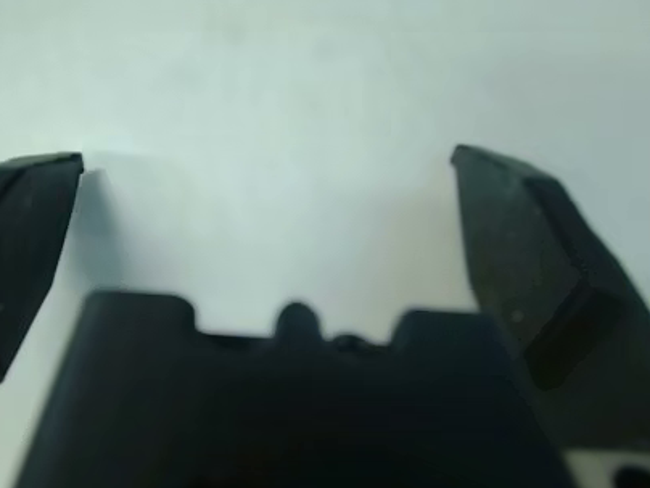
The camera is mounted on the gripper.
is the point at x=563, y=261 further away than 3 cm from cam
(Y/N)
Y
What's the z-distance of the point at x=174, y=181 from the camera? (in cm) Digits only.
11.8
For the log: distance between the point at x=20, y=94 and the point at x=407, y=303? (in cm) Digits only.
11.6
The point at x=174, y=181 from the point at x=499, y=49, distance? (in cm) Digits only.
9.5
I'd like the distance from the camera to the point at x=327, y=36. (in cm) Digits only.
12.9
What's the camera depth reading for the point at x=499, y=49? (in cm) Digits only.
13.4
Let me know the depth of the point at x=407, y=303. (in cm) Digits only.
12.2
